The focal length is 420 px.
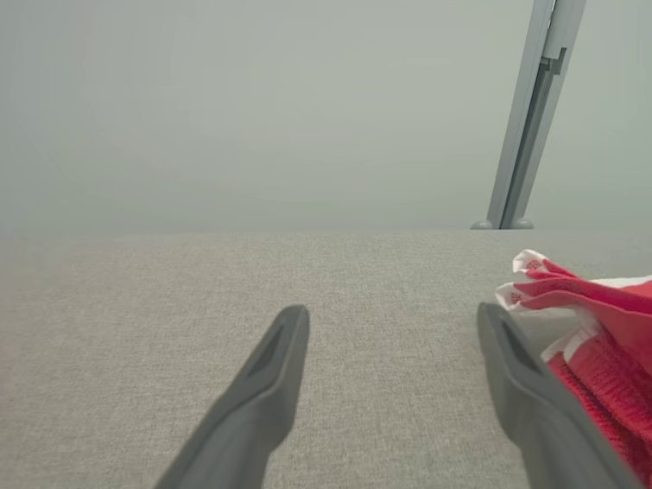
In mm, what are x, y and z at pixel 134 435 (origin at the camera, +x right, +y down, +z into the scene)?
(-85, 85, 195)

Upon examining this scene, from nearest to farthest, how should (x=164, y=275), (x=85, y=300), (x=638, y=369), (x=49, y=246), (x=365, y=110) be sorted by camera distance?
(x=638, y=369) → (x=85, y=300) → (x=164, y=275) → (x=49, y=246) → (x=365, y=110)

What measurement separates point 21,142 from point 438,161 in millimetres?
554

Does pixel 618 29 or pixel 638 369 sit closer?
pixel 638 369

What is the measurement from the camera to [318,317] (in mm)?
263

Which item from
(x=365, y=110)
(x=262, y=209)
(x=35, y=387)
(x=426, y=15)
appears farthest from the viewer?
(x=262, y=209)

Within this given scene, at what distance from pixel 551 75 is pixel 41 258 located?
0.643 metres

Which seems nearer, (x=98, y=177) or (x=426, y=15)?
(x=426, y=15)

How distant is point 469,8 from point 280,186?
13.68 inches

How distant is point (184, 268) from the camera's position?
0.329 m

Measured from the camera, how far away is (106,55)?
0.565m

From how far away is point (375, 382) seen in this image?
0.212m

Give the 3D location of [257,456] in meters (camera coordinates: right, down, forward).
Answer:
(-0.012, 0.037, 0.073)

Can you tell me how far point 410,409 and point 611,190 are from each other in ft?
2.232

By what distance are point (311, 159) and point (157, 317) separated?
40.6 cm

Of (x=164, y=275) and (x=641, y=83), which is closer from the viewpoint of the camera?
(x=164, y=275)

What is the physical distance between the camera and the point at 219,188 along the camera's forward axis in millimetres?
650

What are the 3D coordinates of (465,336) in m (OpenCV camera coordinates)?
(0.082, 0.055, 0.240)

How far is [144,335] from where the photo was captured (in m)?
0.257

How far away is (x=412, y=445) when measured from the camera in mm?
178

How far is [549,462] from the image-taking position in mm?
59

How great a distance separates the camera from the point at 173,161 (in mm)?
630

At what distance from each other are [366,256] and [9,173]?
0.537m
